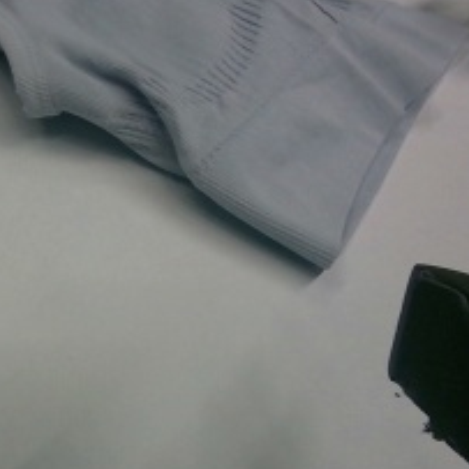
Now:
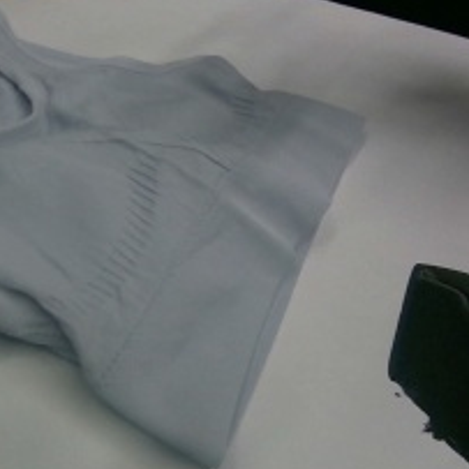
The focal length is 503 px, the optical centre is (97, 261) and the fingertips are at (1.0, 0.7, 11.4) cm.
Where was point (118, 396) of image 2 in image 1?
[220, 180]
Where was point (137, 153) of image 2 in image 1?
out of view
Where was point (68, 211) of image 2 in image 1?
[166, 27]
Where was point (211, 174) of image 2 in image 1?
[319, 19]
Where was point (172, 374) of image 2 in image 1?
[277, 177]
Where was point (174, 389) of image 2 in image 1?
[279, 190]
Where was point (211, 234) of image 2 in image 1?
[316, 74]
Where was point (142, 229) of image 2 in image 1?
[243, 55]
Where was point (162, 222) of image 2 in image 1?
[266, 52]
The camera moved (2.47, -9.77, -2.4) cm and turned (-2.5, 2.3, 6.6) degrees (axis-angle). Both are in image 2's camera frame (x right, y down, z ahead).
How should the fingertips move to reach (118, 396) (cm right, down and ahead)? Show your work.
Match in image 1: (220, 180)
Lens distortion: small
Corrected for the turn = (220, 180) rotated by (2.5, -2.3, -6.6) degrees = (188, 146)
Parallax in y = 146 - 396 = -250 px
Pixels from centre = 146 - 261 = -115 px
Depth = (focal length * move down - pixels from centre * move ahead) / parallax = (503 * (-9.77) - (-115) * (-2.4)) / (-250) = (-4914.31 - 276) / (-250) = -5190.31 / (-250) = 20.8 cm
Right of the camera = (x - centre x) * depth / focal length = (118 - 97) * 20.8 / 503 = 0.9 cm
Down from the camera = (y - centre y) * depth / focal length = (396 - 261) * 20.8 / 503 = 5.6 cm
From the fingertips = (right, down, depth) - fingertips = (0.9, 5.6, 20.8) - (1.0, 0.7, 11.4) = (-0.1, 4.9, 9.4) cm
Between the fingers? no
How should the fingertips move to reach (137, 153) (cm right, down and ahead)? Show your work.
Match in image 1: out of view, so can't triangulate
Depth: about 27.8 cm
Right of the camera = (x - centre x) * depth / focal length = (137 - 97) * 27.8 / 503 = 2.2 cm
Down from the camera = (y - centre y) * depth / focal length = (153 - 261) * 27.8 / 503 = -6.0 cm
From the fingertips = (right, down, depth) - fingertips = (2.2, -6.0, 27.8) - (1.0, 0.7, 11.4) = (1.2, -6.7, 16.4) cm
Between the fingers? no
